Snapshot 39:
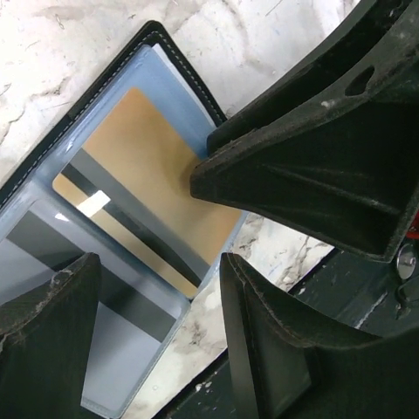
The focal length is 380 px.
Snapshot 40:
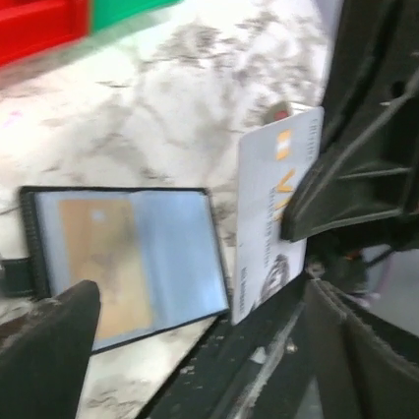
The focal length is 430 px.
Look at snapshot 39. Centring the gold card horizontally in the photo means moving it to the right.
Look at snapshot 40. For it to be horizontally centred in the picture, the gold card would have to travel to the right.
